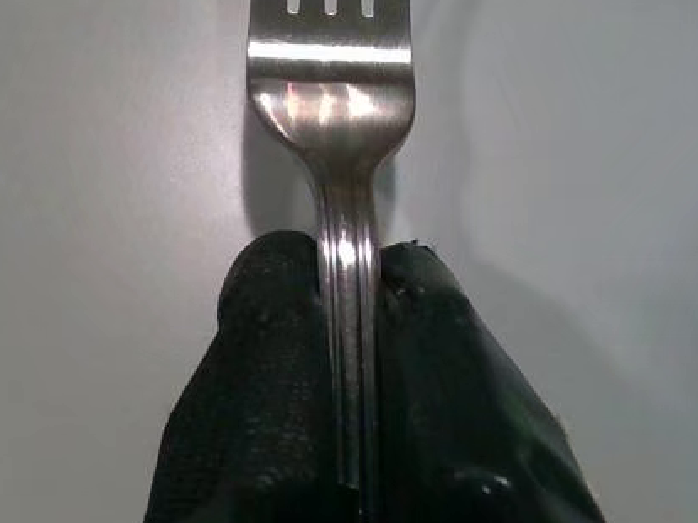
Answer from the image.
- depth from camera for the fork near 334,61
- The fork near 334,61 sits about 99 millimeters away.
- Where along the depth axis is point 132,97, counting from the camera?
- Estimated at 120 millimeters.
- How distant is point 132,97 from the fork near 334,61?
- approx 42 millimeters
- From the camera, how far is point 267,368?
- It's 66 millimeters away.
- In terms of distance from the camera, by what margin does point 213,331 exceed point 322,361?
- Roughly 43 millimeters farther from the camera.
